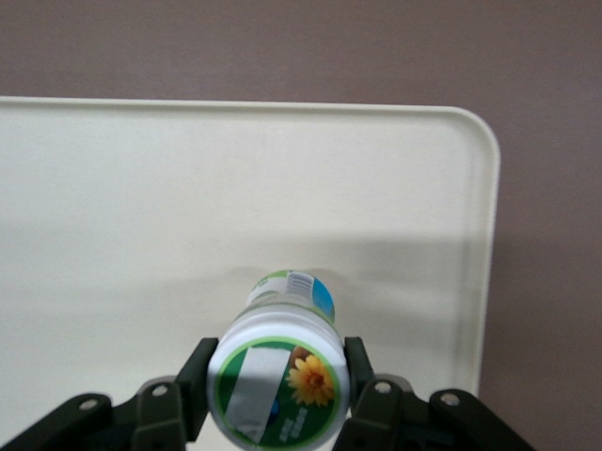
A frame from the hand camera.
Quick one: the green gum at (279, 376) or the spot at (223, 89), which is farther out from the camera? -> the spot at (223, 89)
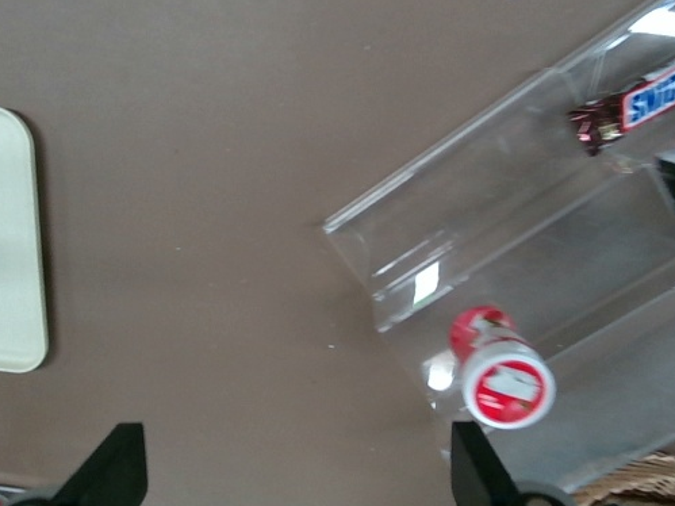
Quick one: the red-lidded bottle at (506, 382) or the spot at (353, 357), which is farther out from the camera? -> the spot at (353, 357)
